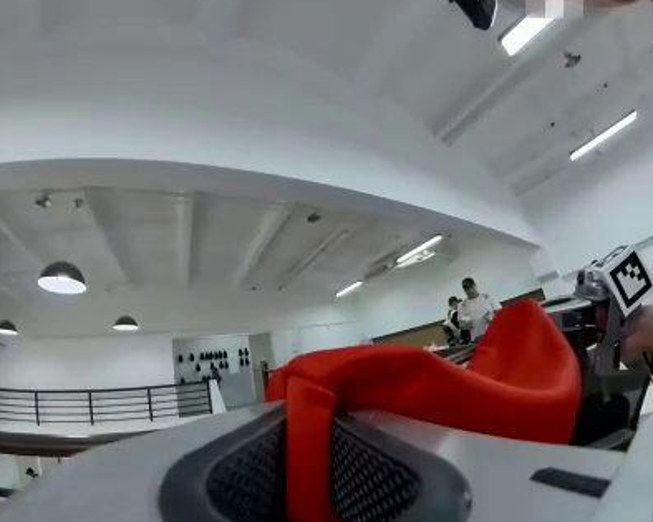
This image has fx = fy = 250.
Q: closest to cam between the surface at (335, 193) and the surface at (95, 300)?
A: surface at (335, 193)
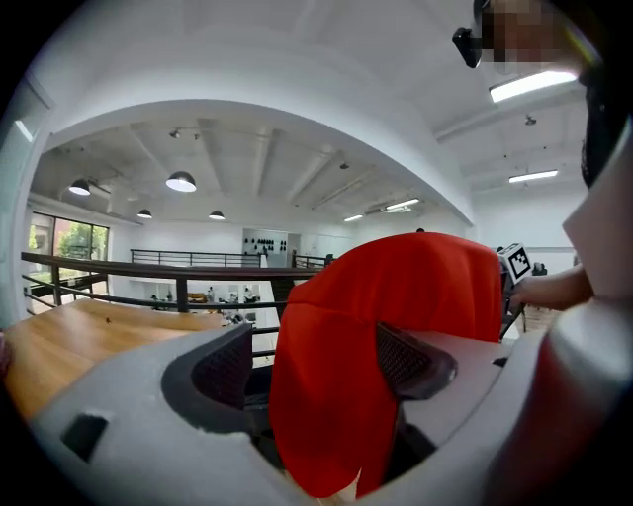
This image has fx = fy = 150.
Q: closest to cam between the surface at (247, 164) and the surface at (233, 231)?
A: surface at (247, 164)
